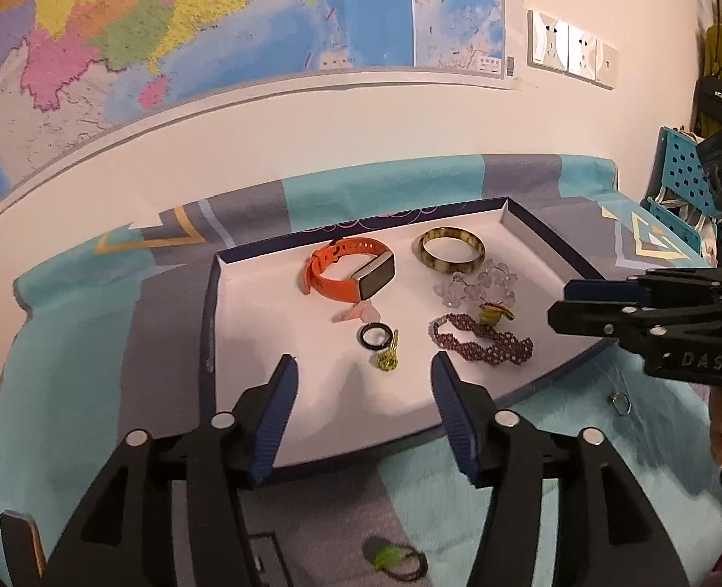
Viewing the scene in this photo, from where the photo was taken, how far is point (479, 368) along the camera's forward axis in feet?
0.606

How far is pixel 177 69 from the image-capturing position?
0.199 meters

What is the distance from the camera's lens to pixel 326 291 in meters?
0.230

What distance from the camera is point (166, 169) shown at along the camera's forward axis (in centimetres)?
26.0

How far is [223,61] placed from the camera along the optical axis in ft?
0.693

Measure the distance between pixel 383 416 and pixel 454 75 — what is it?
0.359 m

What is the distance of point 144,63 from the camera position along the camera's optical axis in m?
0.178

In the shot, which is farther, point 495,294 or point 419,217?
point 419,217

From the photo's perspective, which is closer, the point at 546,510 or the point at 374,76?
the point at 546,510

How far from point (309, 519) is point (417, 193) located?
1.104ft

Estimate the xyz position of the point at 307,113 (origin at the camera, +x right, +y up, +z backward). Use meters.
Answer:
(-0.055, 0.184, -0.276)

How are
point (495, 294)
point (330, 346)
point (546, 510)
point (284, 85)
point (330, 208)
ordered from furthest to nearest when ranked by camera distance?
point (330, 208)
point (284, 85)
point (495, 294)
point (330, 346)
point (546, 510)

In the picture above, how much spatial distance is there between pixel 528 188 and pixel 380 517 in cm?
44.7

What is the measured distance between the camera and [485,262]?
0.837ft

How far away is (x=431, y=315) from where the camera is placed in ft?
0.719

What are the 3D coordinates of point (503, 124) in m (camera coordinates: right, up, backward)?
(0.194, 0.227, -0.341)

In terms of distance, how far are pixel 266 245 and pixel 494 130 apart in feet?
1.071
